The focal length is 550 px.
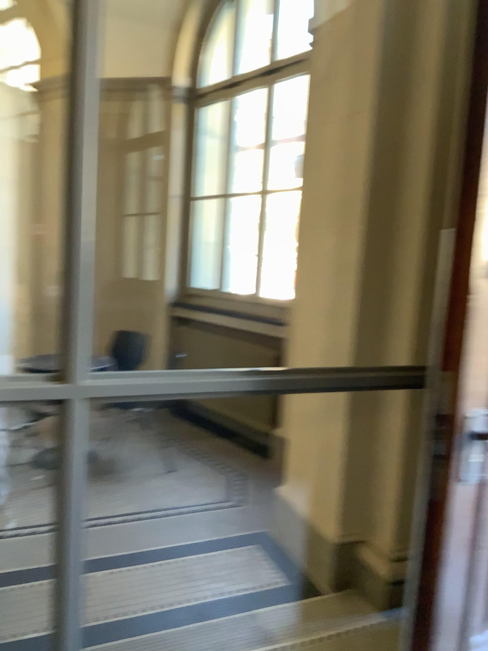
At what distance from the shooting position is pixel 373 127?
94.3 inches

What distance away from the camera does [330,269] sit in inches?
106

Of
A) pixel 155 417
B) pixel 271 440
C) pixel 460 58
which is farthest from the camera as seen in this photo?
pixel 155 417

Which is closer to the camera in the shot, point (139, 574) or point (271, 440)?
point (139, 574)

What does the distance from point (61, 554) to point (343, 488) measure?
149 cm

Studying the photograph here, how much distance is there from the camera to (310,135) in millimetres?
2838

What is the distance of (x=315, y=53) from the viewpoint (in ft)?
9.11

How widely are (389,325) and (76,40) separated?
1720 mm

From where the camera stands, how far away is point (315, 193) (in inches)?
111

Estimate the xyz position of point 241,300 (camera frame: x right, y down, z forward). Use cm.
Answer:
(-3, -20, 473)

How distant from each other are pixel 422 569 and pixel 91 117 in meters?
1.55

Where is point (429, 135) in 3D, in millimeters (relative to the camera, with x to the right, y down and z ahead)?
(807, -825, 2395)

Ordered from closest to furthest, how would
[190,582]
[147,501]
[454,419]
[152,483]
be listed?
[454,419]
[190,582]
[147,501]
[152,483]

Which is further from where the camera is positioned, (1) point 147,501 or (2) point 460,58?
(1) point 147,501

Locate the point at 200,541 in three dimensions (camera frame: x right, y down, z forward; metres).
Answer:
(-0.24, 1.17, 2.93)

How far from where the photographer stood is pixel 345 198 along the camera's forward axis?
2.60 meters

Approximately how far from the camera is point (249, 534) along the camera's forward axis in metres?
3.04

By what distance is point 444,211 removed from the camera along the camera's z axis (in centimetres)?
238

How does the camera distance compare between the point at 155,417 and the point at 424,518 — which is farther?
the point at 155,417

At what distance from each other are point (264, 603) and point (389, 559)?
60 cm

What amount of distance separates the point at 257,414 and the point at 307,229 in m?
2.34

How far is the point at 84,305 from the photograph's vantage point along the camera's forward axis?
142cm

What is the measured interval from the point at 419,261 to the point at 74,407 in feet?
5.41
